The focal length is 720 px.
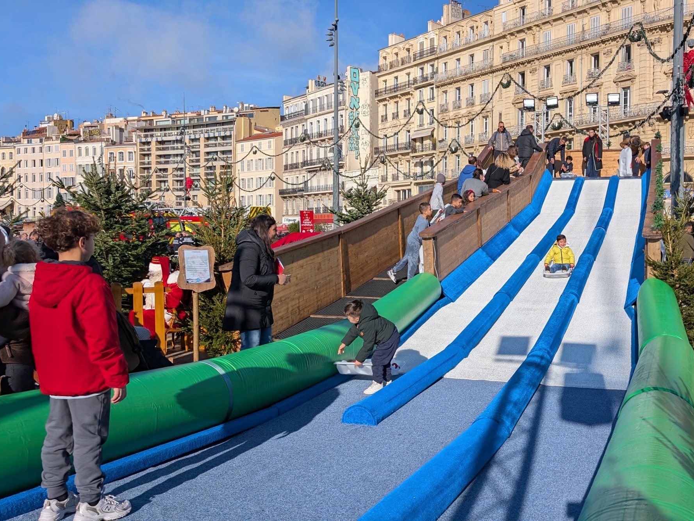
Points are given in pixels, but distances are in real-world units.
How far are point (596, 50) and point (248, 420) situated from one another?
52924mm

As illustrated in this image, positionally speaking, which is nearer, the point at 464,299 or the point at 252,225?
the point at 252,225

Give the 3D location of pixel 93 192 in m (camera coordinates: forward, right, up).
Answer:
(13.72, -4.84, 1.29)

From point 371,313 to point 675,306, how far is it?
3.91m

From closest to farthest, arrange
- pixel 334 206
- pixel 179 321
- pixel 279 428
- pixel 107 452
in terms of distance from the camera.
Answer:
pixel 107 452 → pixel 279 428 → pixel 179 321 → pixel 334 206

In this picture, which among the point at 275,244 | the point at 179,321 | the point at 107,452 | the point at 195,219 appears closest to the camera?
the point at 107,452

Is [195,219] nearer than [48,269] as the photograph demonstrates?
No

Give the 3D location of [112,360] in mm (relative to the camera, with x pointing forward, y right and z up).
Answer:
(3900, -1275, -542)

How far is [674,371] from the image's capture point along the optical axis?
580 cm

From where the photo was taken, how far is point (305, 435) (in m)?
5.95

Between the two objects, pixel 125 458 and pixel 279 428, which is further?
pixel 279 428

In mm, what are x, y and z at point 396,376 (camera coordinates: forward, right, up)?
(7853, 540, -1269)

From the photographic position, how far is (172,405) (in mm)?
5404

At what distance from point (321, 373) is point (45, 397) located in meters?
3.10

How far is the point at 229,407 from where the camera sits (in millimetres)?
5965

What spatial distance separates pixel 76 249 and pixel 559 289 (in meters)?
9.40

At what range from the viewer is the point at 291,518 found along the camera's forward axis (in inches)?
170

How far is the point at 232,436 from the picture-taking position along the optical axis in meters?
5.93

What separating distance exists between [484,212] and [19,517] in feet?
39.6

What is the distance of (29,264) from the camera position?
16.5 ft

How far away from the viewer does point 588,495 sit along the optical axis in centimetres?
381

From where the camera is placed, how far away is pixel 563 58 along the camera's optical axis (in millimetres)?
55181

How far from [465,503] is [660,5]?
51.6 meters
